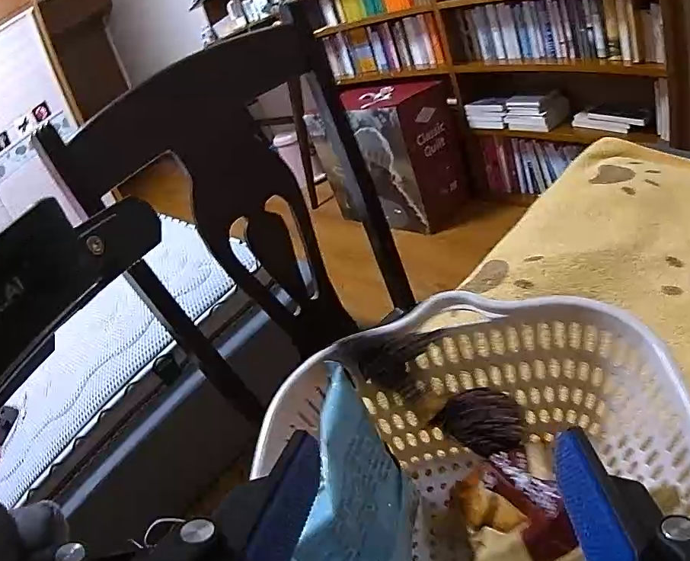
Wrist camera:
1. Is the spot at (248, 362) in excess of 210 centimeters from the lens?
no
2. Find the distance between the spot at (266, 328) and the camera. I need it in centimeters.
~120.3 centimeters
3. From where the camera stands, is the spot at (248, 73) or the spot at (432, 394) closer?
the spot at (432, 394)
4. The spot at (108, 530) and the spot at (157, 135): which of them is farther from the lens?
the spot at (108, 530)
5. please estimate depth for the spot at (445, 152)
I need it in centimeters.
~171.8 centimeters
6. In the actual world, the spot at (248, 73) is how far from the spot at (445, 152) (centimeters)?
~126.8 centimeters
